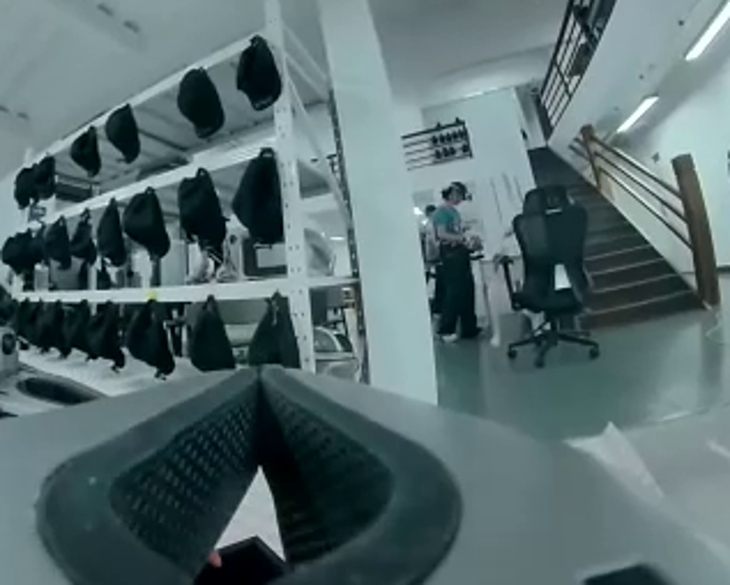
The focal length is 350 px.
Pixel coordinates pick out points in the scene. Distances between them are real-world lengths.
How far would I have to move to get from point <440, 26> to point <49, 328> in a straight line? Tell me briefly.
Estimated: 722 centimetres.
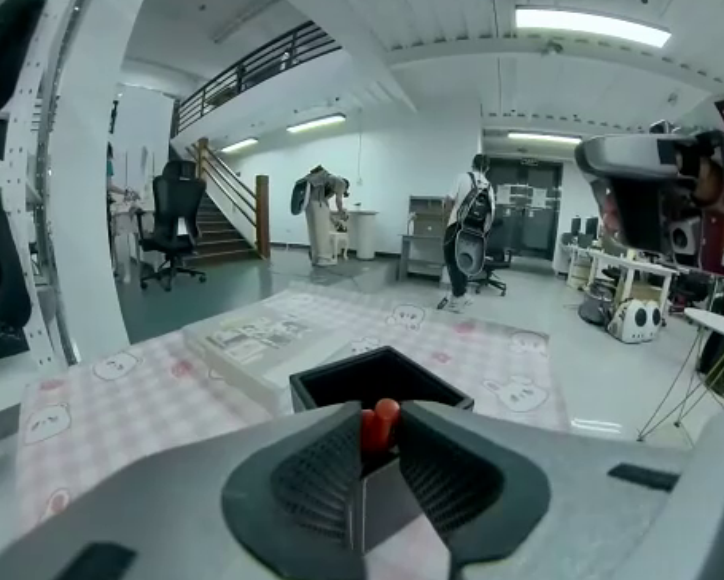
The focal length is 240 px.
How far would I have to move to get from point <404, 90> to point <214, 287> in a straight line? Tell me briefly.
Estimated: 338 centimetres.
